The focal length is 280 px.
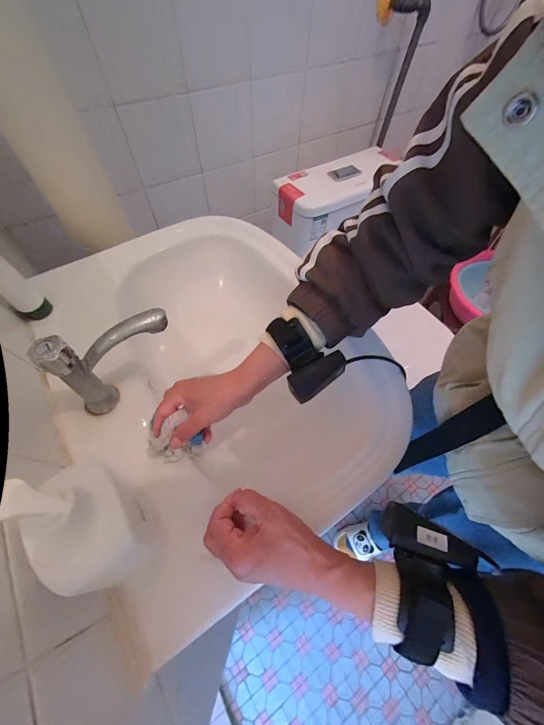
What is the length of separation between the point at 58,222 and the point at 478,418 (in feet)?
2.718

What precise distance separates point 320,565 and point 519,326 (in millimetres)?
226

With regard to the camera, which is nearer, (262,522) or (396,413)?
(262,522)

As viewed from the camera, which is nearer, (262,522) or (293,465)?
(262,522)

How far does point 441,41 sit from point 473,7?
14.1 centimetres

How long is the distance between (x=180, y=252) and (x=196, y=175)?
0.295 m

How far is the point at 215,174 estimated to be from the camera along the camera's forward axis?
28.28 inches

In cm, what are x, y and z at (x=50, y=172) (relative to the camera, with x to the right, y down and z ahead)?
(-42.3, -36.3, 53.3)

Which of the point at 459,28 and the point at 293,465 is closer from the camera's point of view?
the point at 293,465

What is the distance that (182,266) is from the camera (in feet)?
1.723

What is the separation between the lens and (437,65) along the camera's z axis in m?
0.871

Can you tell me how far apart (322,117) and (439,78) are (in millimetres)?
475

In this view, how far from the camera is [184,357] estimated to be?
53.9 cm

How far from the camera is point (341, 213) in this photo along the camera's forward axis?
28.51 inches

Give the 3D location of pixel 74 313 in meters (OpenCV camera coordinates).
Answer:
(-0.319, -0.079, 0.450)

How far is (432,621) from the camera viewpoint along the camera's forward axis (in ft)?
0.643

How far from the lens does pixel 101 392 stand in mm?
352

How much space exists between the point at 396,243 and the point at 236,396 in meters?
0.225

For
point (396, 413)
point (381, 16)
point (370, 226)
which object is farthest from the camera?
point (381, 16)

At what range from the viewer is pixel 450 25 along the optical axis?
2.619ft

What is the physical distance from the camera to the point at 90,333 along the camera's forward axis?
0.459 metres

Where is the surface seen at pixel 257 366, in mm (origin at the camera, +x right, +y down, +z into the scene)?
(-16, 5, 316)

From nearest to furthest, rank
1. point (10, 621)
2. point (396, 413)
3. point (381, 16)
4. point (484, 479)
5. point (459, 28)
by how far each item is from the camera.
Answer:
1. point (10, 621)
2. point (484, 479)
3. point (396, 413)
4. point (381, 16)
5. point (459, 28)
